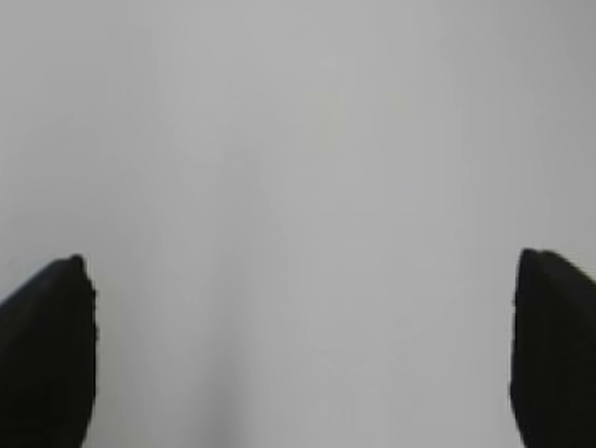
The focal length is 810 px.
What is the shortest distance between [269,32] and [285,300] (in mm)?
162

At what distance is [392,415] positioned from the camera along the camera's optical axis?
352 millimetres

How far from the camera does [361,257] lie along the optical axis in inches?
15.19

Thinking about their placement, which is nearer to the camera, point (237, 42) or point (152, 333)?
point (152, 333)

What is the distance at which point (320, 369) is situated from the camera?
0.358 metres

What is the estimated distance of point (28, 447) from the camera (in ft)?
0.324

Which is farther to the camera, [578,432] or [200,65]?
[200,65]

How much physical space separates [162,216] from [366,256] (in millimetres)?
98

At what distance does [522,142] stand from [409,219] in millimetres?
84

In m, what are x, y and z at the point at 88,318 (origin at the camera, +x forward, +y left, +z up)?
(0.119, 0.030, -0.013)

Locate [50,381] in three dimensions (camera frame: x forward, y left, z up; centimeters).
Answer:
(10.4, 3.1, -1.9)

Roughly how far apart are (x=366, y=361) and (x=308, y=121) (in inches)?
5.13

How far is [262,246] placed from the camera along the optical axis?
383 mm

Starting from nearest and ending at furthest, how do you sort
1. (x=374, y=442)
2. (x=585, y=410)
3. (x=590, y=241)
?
(x=585, y=410)
(x=374, y=442)
(x=590, y=241)

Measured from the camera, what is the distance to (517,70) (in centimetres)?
45.5

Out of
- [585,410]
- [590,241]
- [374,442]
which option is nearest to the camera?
[585,410]

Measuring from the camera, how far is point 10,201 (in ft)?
1.241

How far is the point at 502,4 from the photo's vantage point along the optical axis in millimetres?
480

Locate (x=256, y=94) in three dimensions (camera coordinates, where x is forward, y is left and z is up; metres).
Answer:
(0.425, 0.022, 0.069)

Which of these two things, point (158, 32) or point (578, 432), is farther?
point (158, 32)

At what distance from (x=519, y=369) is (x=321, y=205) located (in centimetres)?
28.1

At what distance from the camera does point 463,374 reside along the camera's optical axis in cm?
36.5

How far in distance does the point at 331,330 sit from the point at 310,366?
1.9cm
